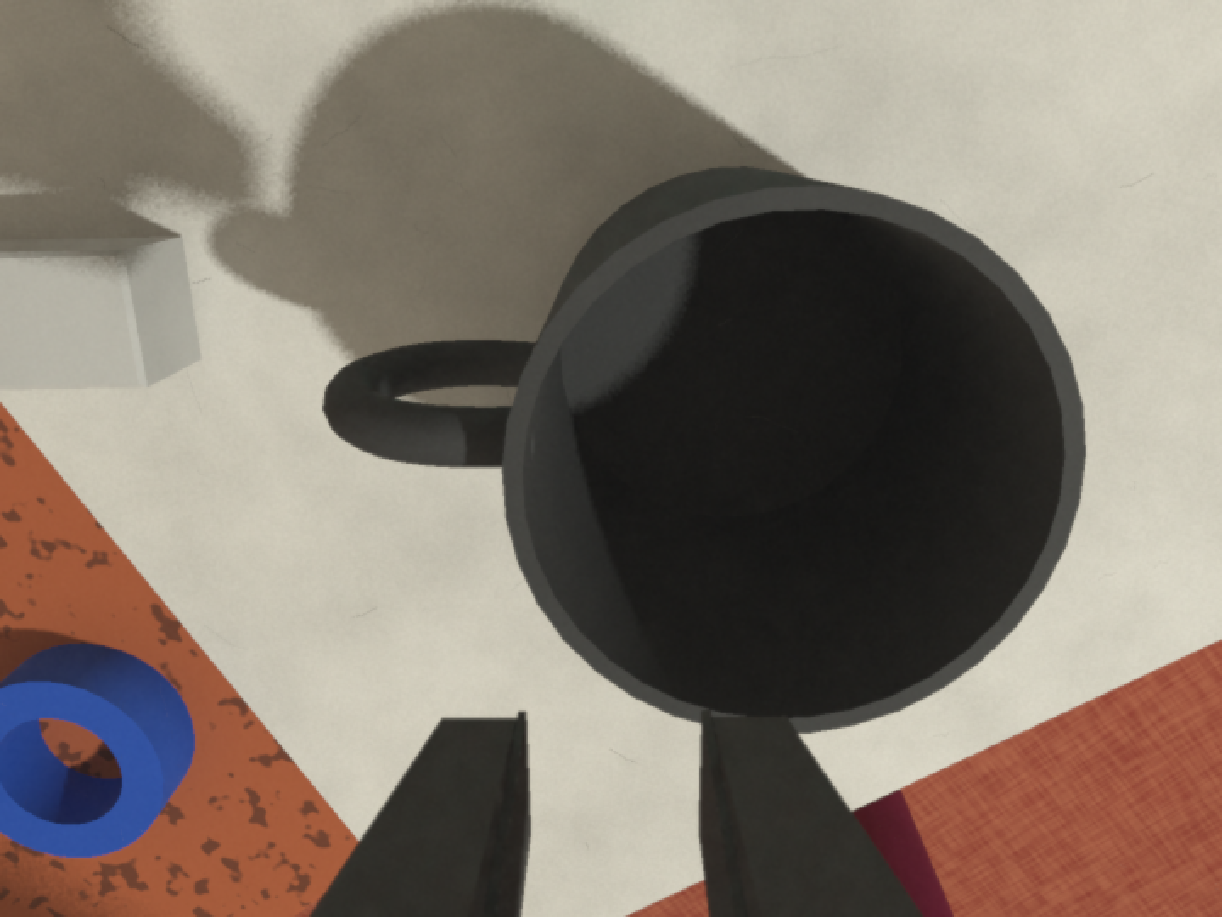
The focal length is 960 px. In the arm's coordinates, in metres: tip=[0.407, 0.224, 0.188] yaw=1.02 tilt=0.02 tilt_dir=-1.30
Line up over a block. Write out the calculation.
Block: at (94, 313)
Where the gripper would land: (621, 397)
Error right in the image ~ -0.107 m
Error up in the image ~ 0.025 m
Image right, in the arm's axes = (cos(yaw), sin(yaw)) = (cos(1.02), sin(1.02)) = (0.523, 0.852)
Image up, in the arm's axes = (-sin(yaw), cos(yaw)) = (-0.852, 0.523)
Move = error right * image right + error up * image up = -0.107 * (0.523, 0.852) + 0.025 * (-0.852, 0.523) = (-0.077, -0.078) m
New position = tip + move = (0.407, 0.224) + (-0.077, -0.078) = (0.330, 0.146) m
Distance to move = sqrt((-0.077)**2 + (-0.078)**2) = 0.110 m
Lined up before the move (within 0.02 m)? 0.110 >= 0.02, so no
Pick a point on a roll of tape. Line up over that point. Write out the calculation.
Roll of tape: at (117, 715)
Where the gripper would land: (621, 397)
Error right in the image ~ -0.126 m
Error up in the image ~ -0.078 m
Image right, in the arm's axes = (cos(yaw), sin(yaw)) = (cos(1.02), sin(1.02)) = (0.523, 0.852)
Image up, in the arm's axes = (-sin(yaw), cos(yaw)) = (-0.852, 0.523)
Move = error right * image right + error up * image up = -0.126 * (0.523, 0.852) + (-0.078) * (-0.852, 0.523) = (0.001, -0.148) m
New position = tip + move = (0.407, 0.224) + (0.001, -0.148) = (0.408, 0.076) m
Distance to move = sqrt(0.001**2 + (-0.148)**2) = 0.148 m
Lined up before the move (within 0.02 m)? 0.148 >= 0.02, so no
